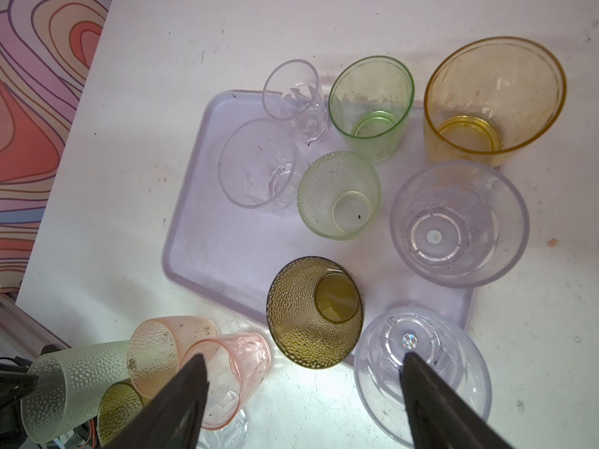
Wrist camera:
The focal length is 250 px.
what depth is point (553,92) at 16.8 cm
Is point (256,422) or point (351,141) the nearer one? Point (351,141)
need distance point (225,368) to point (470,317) 26.6 cm
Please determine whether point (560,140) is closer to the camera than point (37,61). Yes
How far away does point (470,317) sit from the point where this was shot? 23.0 cm
